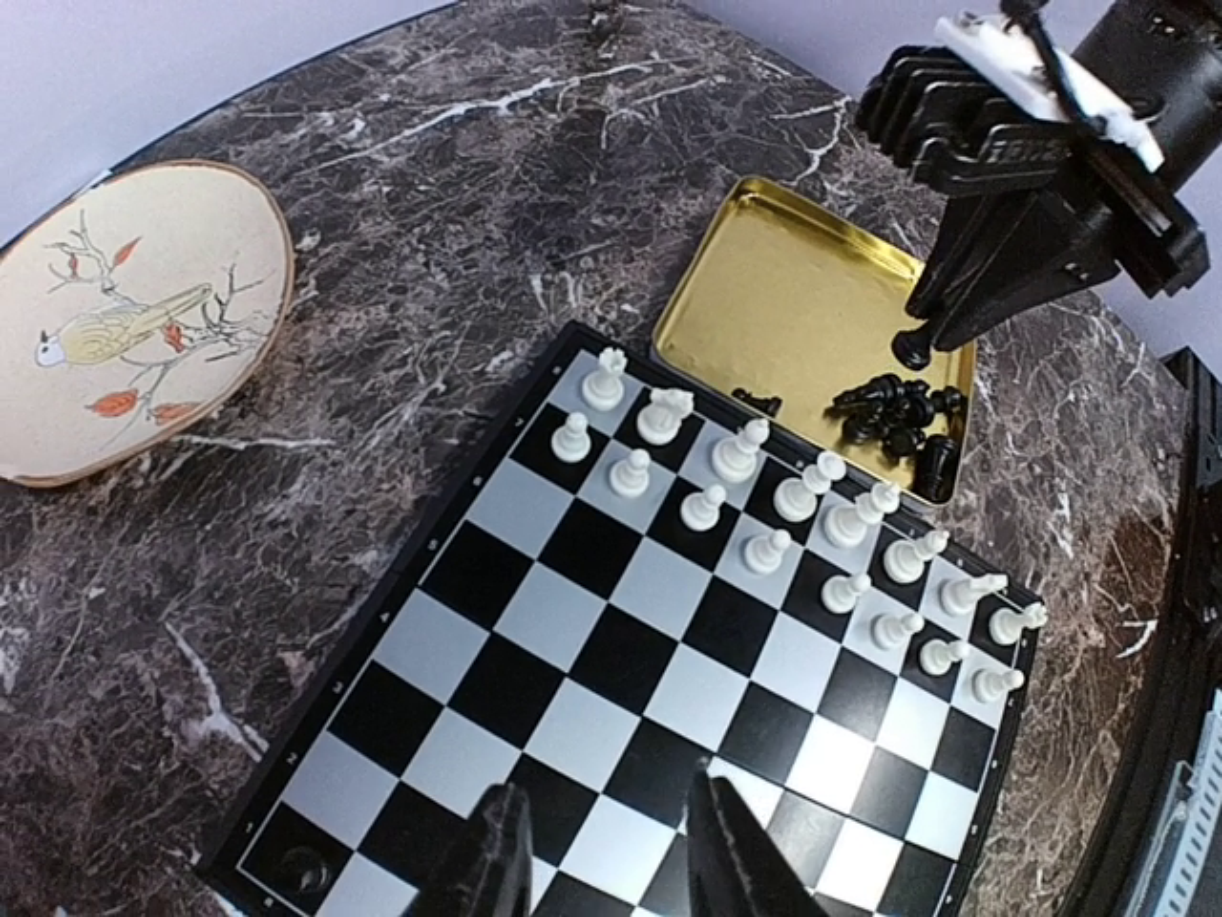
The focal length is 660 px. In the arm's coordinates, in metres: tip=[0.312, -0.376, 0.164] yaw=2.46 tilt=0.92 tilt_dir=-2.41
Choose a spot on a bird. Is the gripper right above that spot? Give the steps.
Bird: pixel (100, 335)
Spot straight below the gripper: (528, 792)
Error right in the picture ≈ -0.227 m
Error up in the picture ≈ 0.184 m
Picture right, in the arm's axes = (cos(yaw), sin(yaw)) = (cos(2.46), sin(2.46)) = (-0.777, 0.630)
Picture up, in the arm's axes = (-sin(yaw), cos(yaw)) = (-0.630, -0.777)
Move = error right × picture right + error up × picture up = -0.227 × (-0.777, 0.630) + 0.184 × (-0.630, -0.777) = (0.060, -0.286) m
New position = tip + move = (0.312, -0.376) + (0.060, -0.286) = (0.372, -0.662) m
Distance to move = √(0.060² + (-0.286)²) = 0.292 m
Lined up (within 0.02 m)? 0.292 ≥ 0.02, so no
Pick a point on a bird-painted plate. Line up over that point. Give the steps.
Bird-painted plate: pixel (146, 295)
Spot straight below the gripper: (528, 792)
Error right in the picture ≈ -0.209 m
Error up in the picture ≈ 0.209 m
Picture right, in the arm's axes = (cos(yaw), sin(yaw)) = (cos(2.46), sin(2.46)) = (-0.777, 0.630)
Picture up, in the arm's axes = (-sin(yaw), cos(yaw)) = (-0.630, -0.777)
Move = error right × picture right + error up × picture up = -0.209 × (-0.777, 0.630) + 0.209 × (-0.630, -0.777) = (0.031, -0.294) m
New position = tip + move = (0.312, -0.376) + (0.031, -0.294) = (0.343, -0.670) m
Distance to move = √(0.031² + (-0.294)²) = 0.296 m
Already lined up (within 0.02 m)? 0.296 ≥ 0.02, so no
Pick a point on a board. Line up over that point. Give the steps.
Board: pixel (575, 648)
Spot straight below the gripper: (528, 792)
Error right in the picture ≈ 0.016 m
Error up in the picture ≈ 0.054 m
Picture right, in the arm's axes = (cos(yaw), sin(yaw)) = (cos(2.46), sin(2.46)) = (-0.777, 0.630)
Picture up, in the arm's axes = (-sin(yaw), cos(yaw)) = (-0.630, -0.777)
Move = error right × picture right + error up × picture up = 0.016 × (-0.777, 0.630) + 0.054 × (-0.630, -0.777) = (-0.046, -0.032) m
New position = tip + move = (0.312, -0.376) + (-0.046, -0.032) = (0.266, -0.408) m
Distance to move = √((-0.046)² + (-0.032)²) = 0.056 m
Already lined up (within 0.02 m)? 0.056 ≥ 0.02, so no
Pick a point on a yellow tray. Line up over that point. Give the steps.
Yellow tray: pixel (787, 304)
Spot straight below the gripper: (528, 792)
Error right in the picture ≈ 0.135 m
Error up in the picture ≈ 0.245 m
Picture right, in the arm's axes = (cos(yaw), sin(yaw)) = (cos(2.46), sin(2.46)) = (-0.777, 0.630)
Picture up, in the arm's axes = (-sin(yaw), cos(yaw)) = (-0.630, -0.777)
Move = error right × picture right + error up × picture up = 0.135 × (-0.777, 0.630) + 0.245 × (-0.630, -0.777) = (-0.259, -0.105) m
New position = tip + move = (0.312, -0.376) + (-0.259, -0.105) = (0.053, -0.481) m
Distance to move = √((-0.259)² + (-0.105)²) = 0.279 m
Already lined up (within 0.02 m)? 0.279 ≥ 0.02, so no
